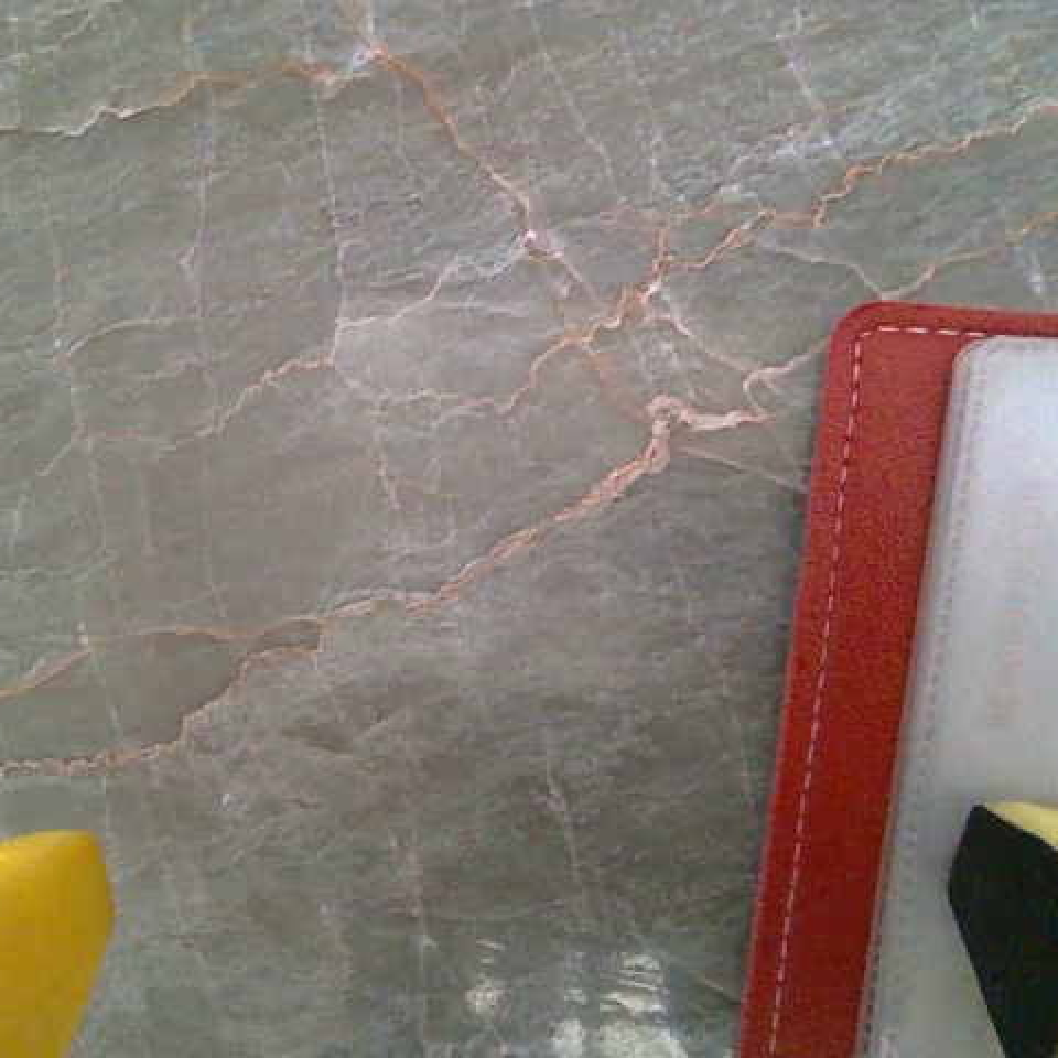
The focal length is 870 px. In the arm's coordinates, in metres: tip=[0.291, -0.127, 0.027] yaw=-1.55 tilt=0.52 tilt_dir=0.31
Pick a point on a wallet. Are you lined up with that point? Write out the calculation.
Wallet: at (1017, 600)
Where the gripper would land: (554, 806)
Error right in the image ≈ 0.054 m
Error up in the image ≈ 0.026 m
Image right, in the arm's axes = (cos(yaw), sin(yaw)) = (cos(-1.55), sin(-1.55)) = (0.021, -1.000)
Image up, in the arm's axes = (-sin(yaw), cos(yaw)) = (1.000, 0.021)
Move = error right · image right + error up · image up = 0.054 · (0.021, -1.000) + 0.026 · (1.000, 0.021) = (0.027, -0.053) m
Target = tip + move = (0.291, -0.127) + (0.027, -0.053) = (0.318, -0.180) m
Distance to move = √(0.027² + (-0.053)²) = 0.059 m
Lined up (within 0.02 m)? 0.059 ≥ 0.02, so no
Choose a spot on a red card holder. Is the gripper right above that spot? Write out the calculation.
Red card holder: at (893, 351)
Where the gripper would land: (554, 806)
Error right in the image ≈ 0.042 m
Error up in the image ≈ 0.055 m
Image right, in the arm's axes = (cos(yaw), sin(yaw)) = (cos(-1.55), sin(-1.55)) = (0.021, -1.000)
Image up, in the arm's axes = (-sin(yaw), cos(yaw)) = (1.000, 0.021)
Move = error right · image right + error up · image up = 0.042 · (0.021, -1.000) + 0.055 · (1.000, 0.021) = (0.056, -0.041) m
Target = tip + move = (0.291, -0.127) + (0.056, -0.041) = (0.347, -0.168) m
Distance to move = √(0.056² + (-0.041)²) = 0.069 m
Lined up (within 0.02 m)? 0.069 ≥ 0.02, so no
